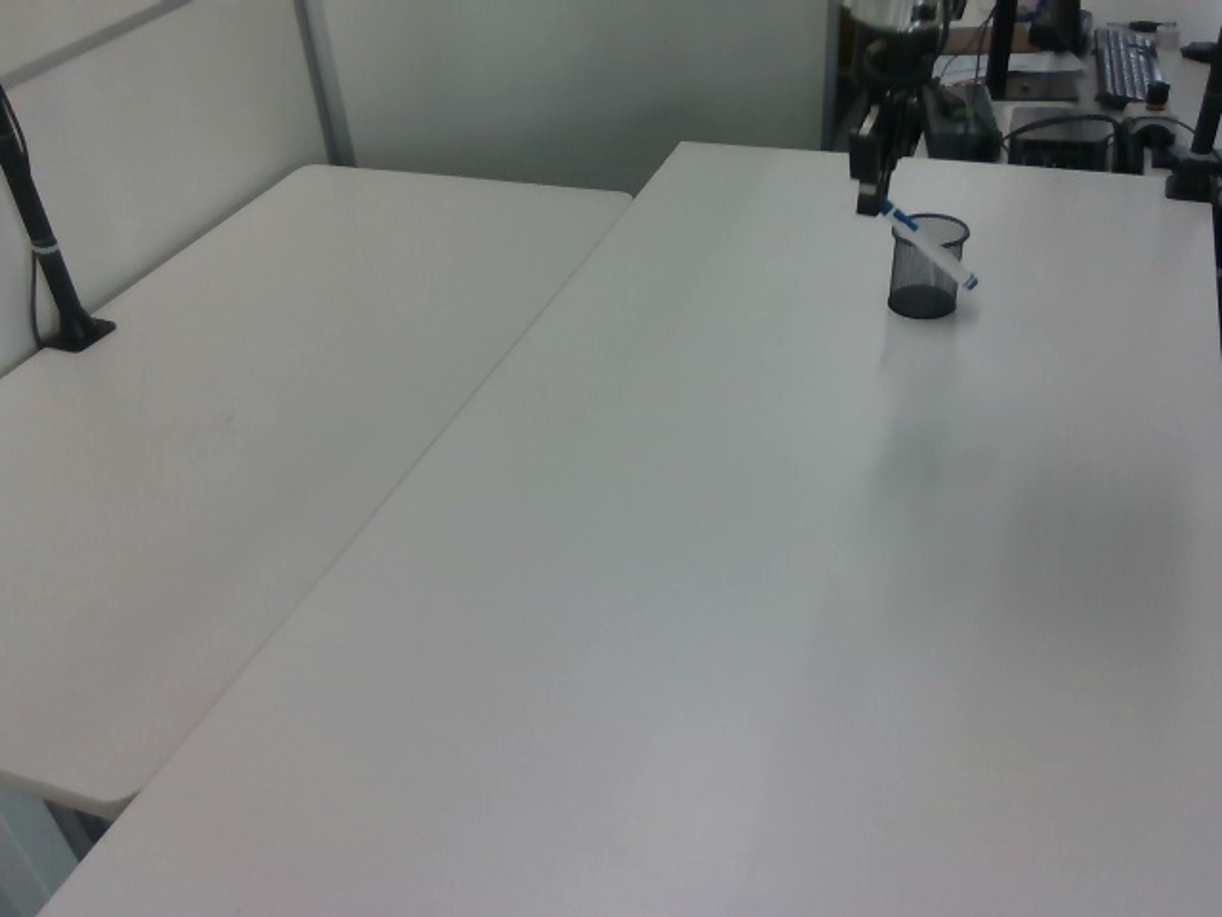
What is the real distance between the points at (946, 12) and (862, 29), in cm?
7.6
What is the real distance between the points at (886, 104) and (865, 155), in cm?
4.8
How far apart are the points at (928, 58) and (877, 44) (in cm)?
5.0
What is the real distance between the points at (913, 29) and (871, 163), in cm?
11.9
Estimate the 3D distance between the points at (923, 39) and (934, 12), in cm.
2.7
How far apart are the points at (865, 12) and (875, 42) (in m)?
0.03
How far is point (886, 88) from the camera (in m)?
1.05
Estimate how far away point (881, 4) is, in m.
1.01
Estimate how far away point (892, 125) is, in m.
1.08
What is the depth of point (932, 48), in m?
1.05
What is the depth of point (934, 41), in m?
1.04
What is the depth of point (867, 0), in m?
1.02
